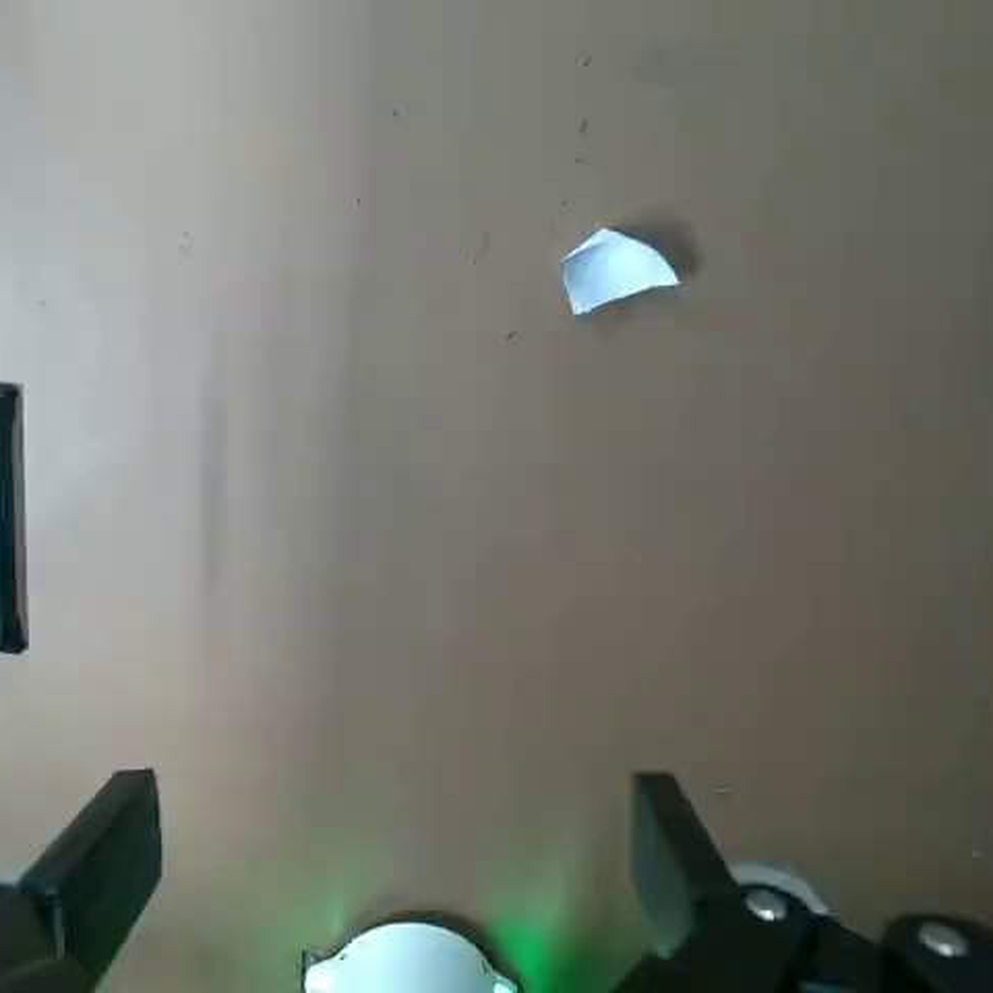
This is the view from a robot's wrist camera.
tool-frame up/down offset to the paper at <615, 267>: up 6 inches
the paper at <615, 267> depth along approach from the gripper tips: 15 inches
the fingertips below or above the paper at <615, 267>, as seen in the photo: below
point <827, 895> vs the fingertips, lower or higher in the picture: lower
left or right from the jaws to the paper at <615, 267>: right
